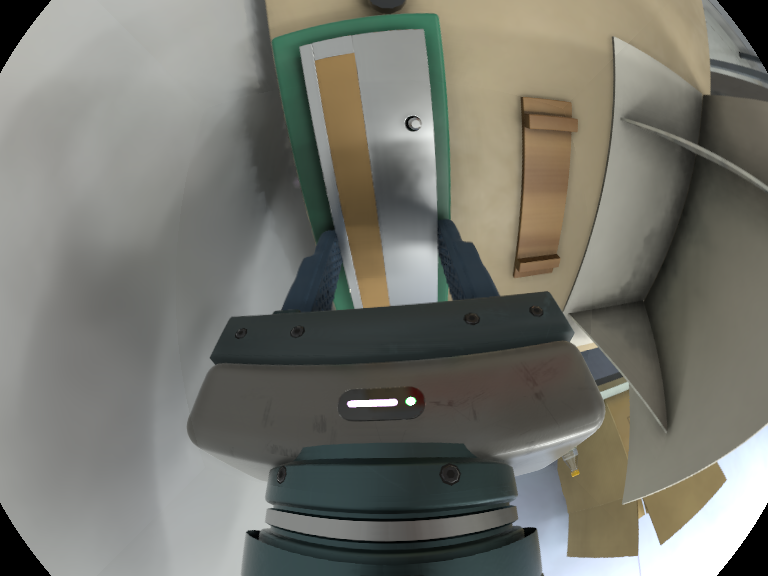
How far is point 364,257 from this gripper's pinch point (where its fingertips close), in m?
0.019

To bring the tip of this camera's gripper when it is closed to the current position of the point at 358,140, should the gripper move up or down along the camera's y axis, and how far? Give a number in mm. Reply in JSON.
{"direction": "up", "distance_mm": 42}

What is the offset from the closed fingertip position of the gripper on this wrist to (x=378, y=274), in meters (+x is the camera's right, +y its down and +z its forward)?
(-0.006, 0.022, 0.008)

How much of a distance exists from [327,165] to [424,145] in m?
0.051

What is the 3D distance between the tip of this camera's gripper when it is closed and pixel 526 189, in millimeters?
139

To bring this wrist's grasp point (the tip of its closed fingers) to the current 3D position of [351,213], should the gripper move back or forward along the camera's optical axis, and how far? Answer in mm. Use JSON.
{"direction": "back", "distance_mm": 19}

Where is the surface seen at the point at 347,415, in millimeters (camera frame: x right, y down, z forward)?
(-8, 27, 52)

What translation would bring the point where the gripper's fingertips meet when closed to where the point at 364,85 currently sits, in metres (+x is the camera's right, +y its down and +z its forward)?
(-0.012, -0.065, -0.062)

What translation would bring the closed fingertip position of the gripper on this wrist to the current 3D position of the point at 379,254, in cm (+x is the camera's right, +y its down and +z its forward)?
(-0.5, 1.0, -0.2)

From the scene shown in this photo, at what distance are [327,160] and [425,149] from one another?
50 mm

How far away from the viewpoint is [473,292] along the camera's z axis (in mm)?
98

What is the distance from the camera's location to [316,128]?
0.112m

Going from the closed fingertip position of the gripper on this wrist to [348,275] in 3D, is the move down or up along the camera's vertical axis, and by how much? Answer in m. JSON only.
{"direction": "down", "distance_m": 0.022}

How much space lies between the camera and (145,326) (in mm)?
72

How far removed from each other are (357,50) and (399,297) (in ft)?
0.496

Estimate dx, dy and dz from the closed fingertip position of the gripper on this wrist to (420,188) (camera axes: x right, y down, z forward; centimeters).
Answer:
(1.7, -2.2, -2.8)

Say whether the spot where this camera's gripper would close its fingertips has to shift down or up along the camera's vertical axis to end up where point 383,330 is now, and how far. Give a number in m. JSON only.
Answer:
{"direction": "down", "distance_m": 0.042}

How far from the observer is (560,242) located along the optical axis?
0.235m

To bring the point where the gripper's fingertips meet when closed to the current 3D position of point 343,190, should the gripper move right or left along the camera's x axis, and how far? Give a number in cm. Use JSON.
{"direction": "left", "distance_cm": 2.4}

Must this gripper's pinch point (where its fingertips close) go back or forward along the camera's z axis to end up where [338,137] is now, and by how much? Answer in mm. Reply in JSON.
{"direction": "back", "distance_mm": 45}
